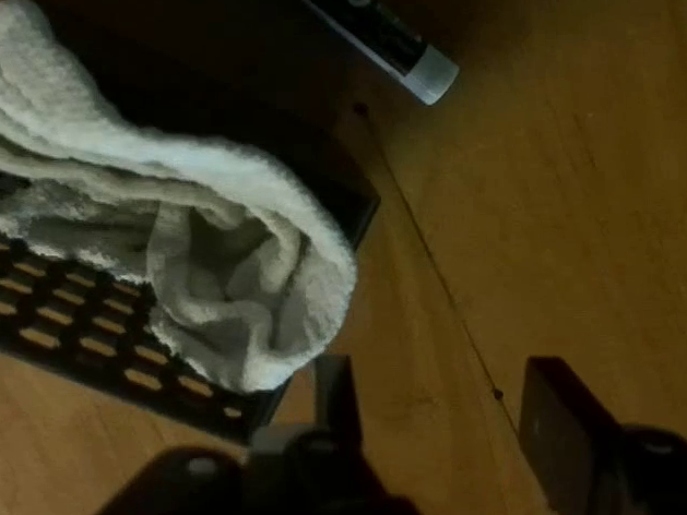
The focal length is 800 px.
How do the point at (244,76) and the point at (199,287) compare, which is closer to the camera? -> the point at (199,287)
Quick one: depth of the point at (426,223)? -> 348 mm
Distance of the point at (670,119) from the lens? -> 346 mm
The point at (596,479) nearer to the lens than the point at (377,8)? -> yes
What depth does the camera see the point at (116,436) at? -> 360 mm
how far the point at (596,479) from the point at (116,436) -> 272 mm
